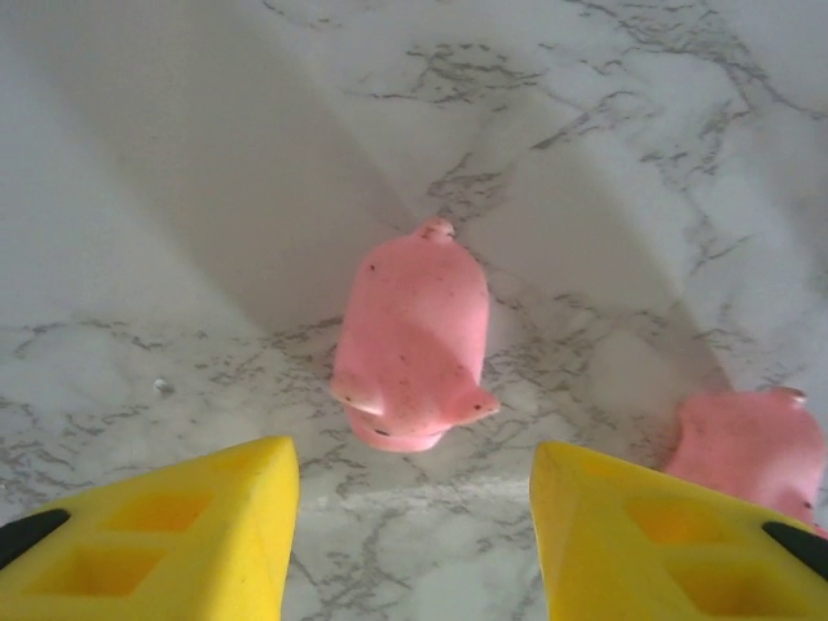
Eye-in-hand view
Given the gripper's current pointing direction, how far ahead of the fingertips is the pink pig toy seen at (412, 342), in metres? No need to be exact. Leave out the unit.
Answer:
0.01
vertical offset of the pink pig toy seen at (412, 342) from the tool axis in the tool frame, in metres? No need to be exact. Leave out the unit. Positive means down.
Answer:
-0.02
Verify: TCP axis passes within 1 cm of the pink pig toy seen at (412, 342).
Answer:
No
